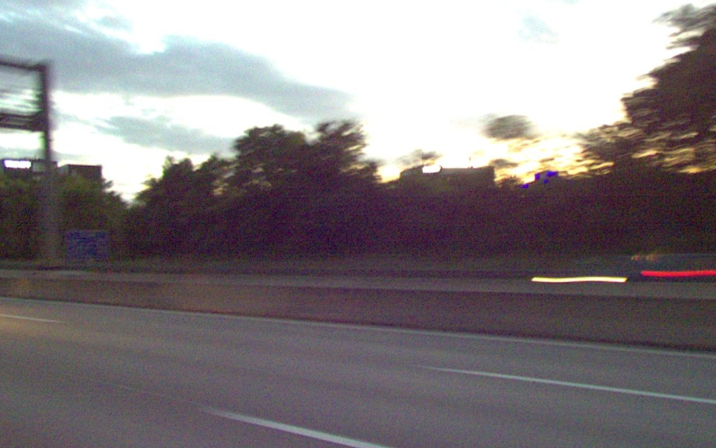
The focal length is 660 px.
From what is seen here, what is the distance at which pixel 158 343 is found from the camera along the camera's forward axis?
12072 millimetres

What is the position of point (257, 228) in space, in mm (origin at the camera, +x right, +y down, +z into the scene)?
(-8594, 376, 56866)

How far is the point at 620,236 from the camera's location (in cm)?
3709

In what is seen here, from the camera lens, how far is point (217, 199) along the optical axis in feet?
206

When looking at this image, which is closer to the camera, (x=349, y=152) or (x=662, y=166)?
(x=662, y=166)

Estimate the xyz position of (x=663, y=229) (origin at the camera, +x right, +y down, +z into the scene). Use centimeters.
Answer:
(1666, 32, 3592)

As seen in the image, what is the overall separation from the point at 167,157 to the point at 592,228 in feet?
165

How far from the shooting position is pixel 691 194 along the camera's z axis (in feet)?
116

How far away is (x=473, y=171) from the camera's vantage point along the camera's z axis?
47.8 metres

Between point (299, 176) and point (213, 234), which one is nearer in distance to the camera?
point (299, 176)

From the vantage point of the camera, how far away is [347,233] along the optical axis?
159ft

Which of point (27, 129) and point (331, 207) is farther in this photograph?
point (331, 207)

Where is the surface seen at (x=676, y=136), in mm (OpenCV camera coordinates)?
(16788, -4460, 34990)

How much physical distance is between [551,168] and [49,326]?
3240cm

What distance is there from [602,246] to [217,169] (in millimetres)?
38109

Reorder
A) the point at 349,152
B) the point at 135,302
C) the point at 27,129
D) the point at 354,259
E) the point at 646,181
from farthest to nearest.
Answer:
1. the point at 349,152
2. the point at 354,259
3. the point at 646,181
4. the point at 27,129
5. the point at 135,302

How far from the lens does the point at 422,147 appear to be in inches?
2183

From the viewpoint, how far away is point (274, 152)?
57.1 metres

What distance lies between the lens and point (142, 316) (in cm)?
1835

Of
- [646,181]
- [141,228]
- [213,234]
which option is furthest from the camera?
[141,228]

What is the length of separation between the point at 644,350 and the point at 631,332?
0.75m

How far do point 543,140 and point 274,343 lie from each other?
1430 inches

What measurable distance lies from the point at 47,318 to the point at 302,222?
3368 cm
